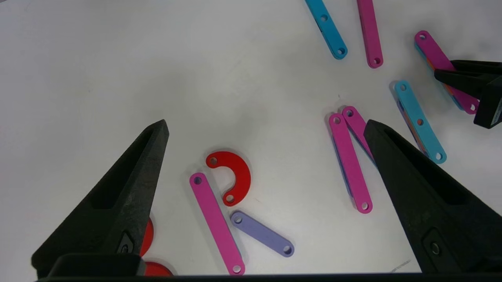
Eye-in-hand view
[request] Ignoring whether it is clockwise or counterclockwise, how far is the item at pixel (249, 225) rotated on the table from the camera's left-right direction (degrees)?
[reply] 32°
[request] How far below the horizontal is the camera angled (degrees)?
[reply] 83°
